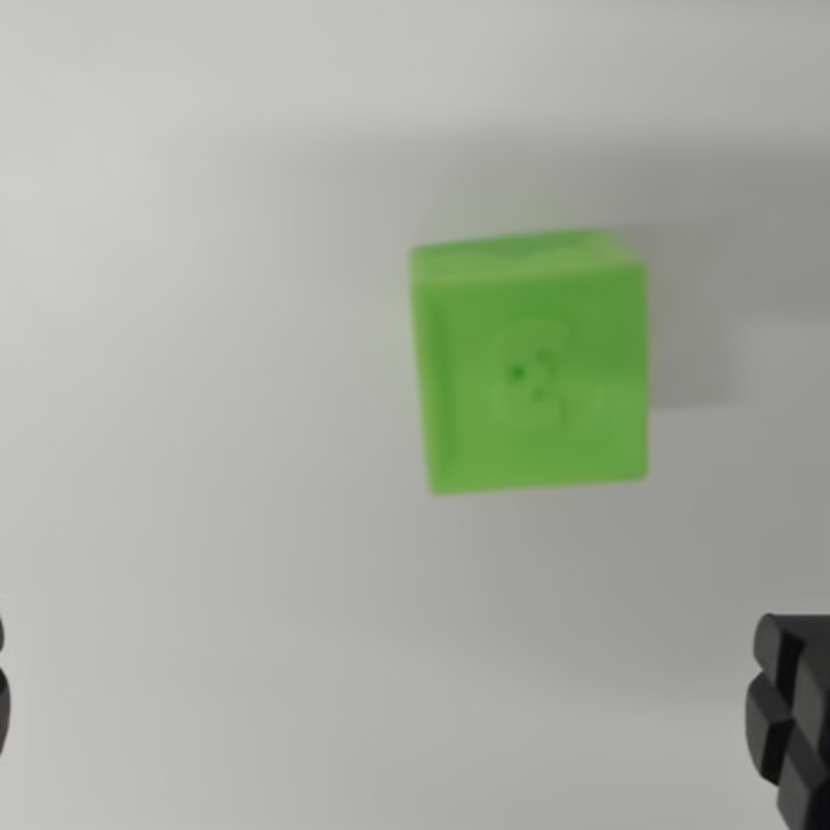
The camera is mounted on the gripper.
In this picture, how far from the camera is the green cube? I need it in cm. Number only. 22.5
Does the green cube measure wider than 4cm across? Yes.
